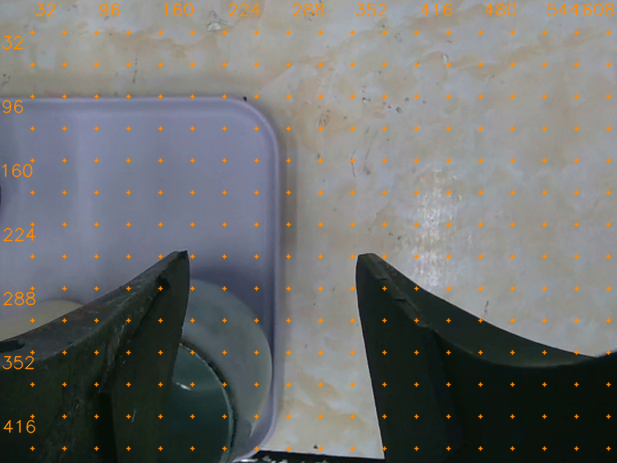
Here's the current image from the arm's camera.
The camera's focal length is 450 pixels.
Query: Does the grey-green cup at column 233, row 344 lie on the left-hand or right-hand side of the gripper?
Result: Left.
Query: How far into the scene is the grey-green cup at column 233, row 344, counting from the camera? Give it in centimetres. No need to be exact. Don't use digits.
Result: Twenty-one centimetres.
